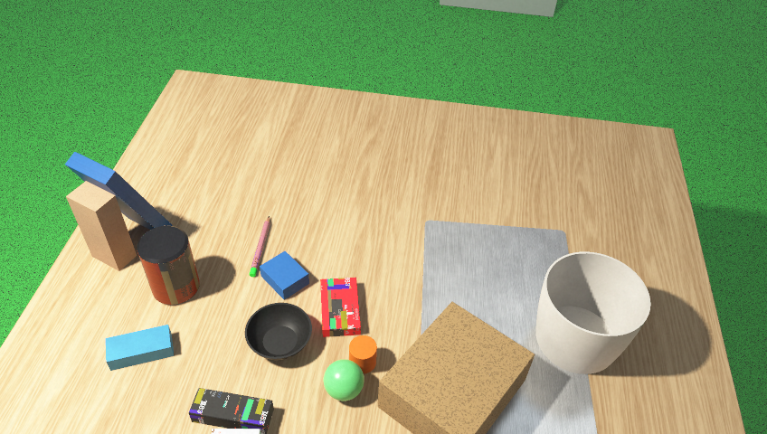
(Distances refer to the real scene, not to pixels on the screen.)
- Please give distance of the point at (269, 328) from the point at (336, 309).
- 10.6cm
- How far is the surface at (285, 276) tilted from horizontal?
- 0 degrees
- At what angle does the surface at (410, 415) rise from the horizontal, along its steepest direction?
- 90 degrees
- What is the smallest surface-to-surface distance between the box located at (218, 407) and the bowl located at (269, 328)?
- 6.0cm
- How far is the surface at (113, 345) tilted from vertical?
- 90 degrees
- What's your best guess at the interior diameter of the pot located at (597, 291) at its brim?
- 14.1cm
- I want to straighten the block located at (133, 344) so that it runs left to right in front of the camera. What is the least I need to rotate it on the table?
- 17 degrees
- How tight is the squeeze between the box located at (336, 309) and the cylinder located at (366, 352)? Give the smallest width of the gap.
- 2.7cm
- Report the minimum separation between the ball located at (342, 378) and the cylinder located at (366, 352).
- 0.5cm
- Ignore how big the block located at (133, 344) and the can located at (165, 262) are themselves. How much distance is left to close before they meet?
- 5.0cm
